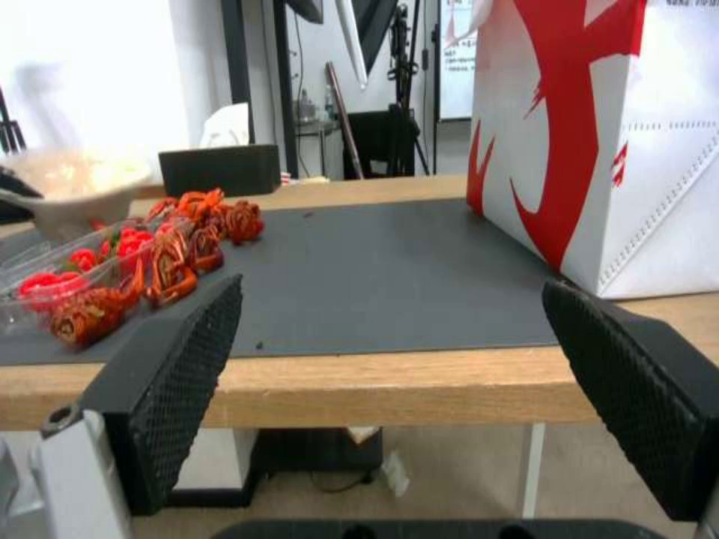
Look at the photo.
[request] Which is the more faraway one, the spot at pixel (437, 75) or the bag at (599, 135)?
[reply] My answer is the spot at pixel (437, 75).
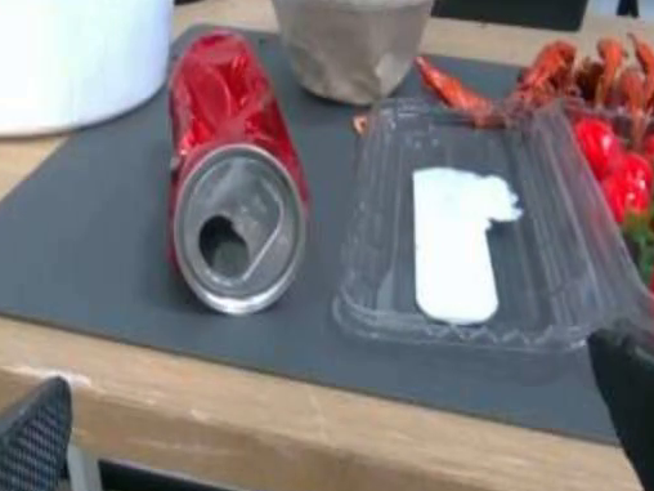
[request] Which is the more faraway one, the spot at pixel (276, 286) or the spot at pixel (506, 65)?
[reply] My answer is the spot at pixel (506, 65).
